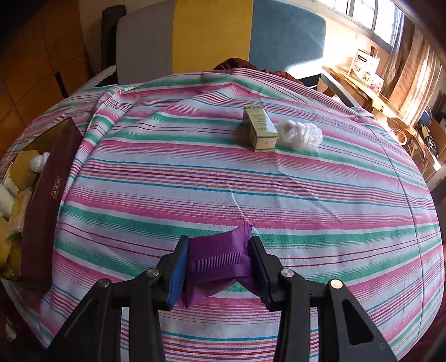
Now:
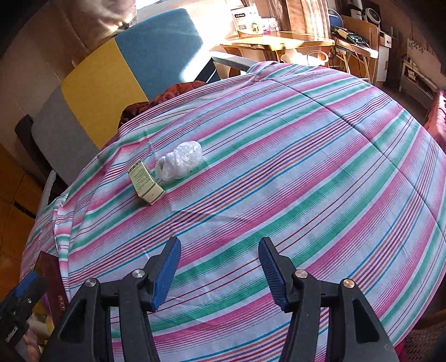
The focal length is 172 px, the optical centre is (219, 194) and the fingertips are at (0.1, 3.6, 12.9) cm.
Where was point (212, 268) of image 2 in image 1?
[302, 244]
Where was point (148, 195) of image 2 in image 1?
[263, 140]
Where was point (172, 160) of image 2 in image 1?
[302, 130]
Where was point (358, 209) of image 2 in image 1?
[396, 262]
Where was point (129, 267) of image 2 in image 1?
[199, 196]
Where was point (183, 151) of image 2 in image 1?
[312, 131]
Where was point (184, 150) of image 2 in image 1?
[314, 130]
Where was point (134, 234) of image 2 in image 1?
[222, 165]
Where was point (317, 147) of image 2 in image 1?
[388, 203]
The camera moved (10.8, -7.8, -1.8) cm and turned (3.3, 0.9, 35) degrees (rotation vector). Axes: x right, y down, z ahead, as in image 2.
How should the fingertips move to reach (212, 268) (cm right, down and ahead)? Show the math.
In image 1: (302, 244)
Lens distortion: too large to triangulate
Depth by eye ≈ 17.4 cm
Right of the camera ≈ -0.7 cm
Down from the camera ≈ 8.0 cm
From the fingertips = (right, down, depth) - fingertips = (-0.7, 8.0, 17.4) - (0.1, 3.6, 12.9) = (-0.8, 4.4, 4.5) cm
Between the fingers? no
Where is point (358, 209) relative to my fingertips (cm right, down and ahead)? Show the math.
In image 1: (396, 262)
Lens distortion: too large to triangulate
Depth by eye ≈ 15.2 cm
Right of the camera ≈ 16.4 cm
Down from the camera ≈ 1.8 cm
From the fingertips = (right, down, depth) - fingertips = (16.4, 1.8, 15.2) - (0.1, 3.6, 12.9) = (16.3, -1.8, 2.3) cm
Between the fingers? no
